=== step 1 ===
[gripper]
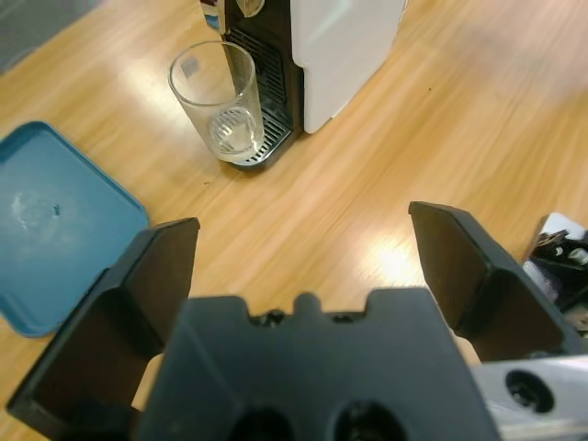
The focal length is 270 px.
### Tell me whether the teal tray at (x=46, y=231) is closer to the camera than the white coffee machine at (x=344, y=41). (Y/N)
N

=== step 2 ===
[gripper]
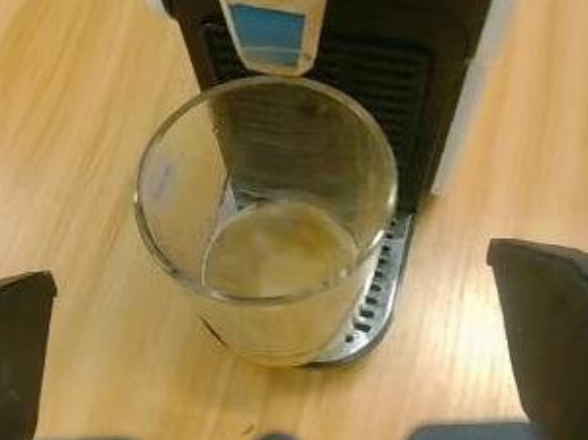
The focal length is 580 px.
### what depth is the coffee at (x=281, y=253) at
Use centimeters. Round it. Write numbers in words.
Twenty-three centimetres

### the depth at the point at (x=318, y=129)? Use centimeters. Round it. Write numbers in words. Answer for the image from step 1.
Thirty-four centimetres

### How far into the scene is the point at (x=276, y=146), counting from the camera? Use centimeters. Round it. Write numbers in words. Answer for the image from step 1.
Thirty-one centimetres

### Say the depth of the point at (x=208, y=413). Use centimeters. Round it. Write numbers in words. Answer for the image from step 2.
Twenty-four centimetres

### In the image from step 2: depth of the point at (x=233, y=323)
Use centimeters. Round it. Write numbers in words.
Eighteen centimetres

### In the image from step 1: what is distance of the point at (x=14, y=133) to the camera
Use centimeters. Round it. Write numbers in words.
Thirty-two centimetres

